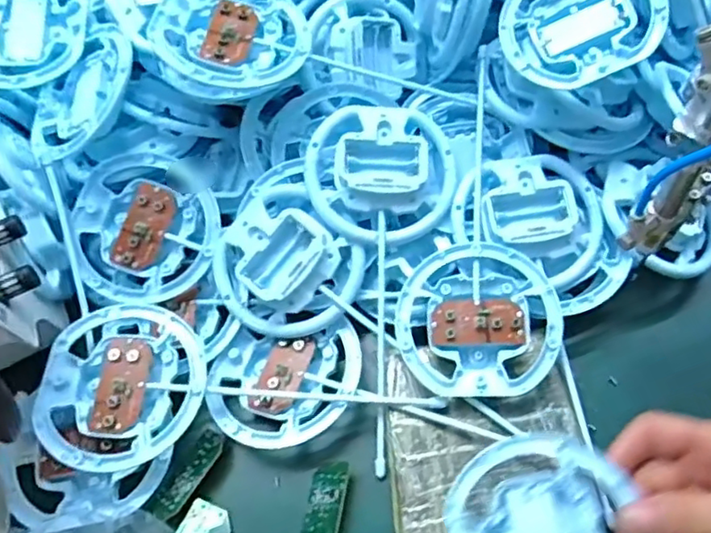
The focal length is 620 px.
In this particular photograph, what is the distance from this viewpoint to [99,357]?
424 millimetres

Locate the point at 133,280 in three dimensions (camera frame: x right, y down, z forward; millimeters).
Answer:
(-161, 10, 469)

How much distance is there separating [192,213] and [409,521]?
261mm

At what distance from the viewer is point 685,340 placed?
45.1cm

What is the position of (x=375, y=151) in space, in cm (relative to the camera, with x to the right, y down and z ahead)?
(1.5, -7.8, 42.2)

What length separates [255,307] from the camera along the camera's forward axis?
45.0 cm

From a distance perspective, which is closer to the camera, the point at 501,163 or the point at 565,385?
the point at 565,385

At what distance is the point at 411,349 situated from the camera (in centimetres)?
39.6

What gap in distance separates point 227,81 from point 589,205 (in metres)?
0.260

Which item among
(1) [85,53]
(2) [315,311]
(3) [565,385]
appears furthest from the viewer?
(1) [85,53]

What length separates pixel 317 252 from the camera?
418 mm

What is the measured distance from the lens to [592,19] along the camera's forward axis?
1.317ft

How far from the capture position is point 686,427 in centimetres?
30.4

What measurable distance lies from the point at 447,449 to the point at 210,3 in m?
0.346

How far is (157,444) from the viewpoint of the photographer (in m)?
0.402

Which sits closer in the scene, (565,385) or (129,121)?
(565,385)

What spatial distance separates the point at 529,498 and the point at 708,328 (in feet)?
0.761

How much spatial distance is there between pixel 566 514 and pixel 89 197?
14.88 inches

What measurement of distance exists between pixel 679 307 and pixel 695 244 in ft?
0.182

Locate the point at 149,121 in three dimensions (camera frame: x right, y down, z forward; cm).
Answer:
(-14.9, -10.6, 46.8)

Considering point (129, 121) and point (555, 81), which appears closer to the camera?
point (555, 81)

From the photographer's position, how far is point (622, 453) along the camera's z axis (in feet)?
1.057

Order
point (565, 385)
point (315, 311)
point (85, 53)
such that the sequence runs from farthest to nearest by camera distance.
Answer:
point (85, 53), point (315, 311), point (565, 385)
